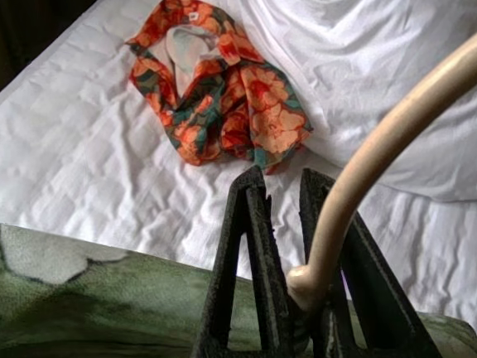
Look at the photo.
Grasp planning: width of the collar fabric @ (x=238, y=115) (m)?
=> about 0.229 metres
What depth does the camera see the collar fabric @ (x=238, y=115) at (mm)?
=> about 940 millimetres
